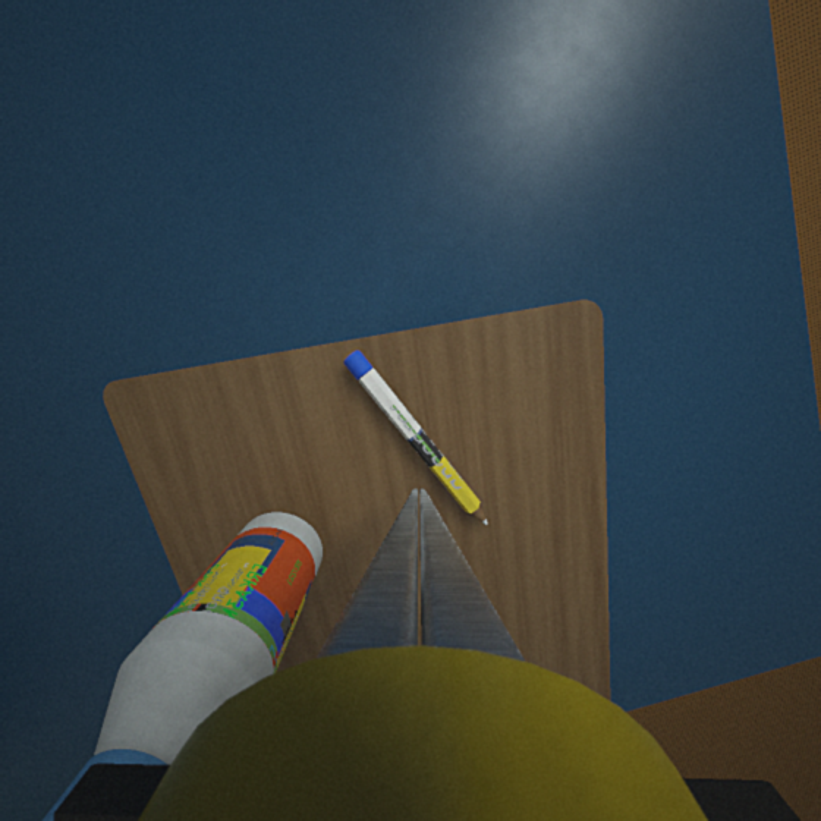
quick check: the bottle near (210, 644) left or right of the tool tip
Left

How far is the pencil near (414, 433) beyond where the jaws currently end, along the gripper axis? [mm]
Around 26mm

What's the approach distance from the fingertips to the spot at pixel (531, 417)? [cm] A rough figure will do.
Around 4cm

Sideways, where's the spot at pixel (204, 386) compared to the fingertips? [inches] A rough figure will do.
Left 5in

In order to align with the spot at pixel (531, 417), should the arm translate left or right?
Right

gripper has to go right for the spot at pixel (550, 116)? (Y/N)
Y

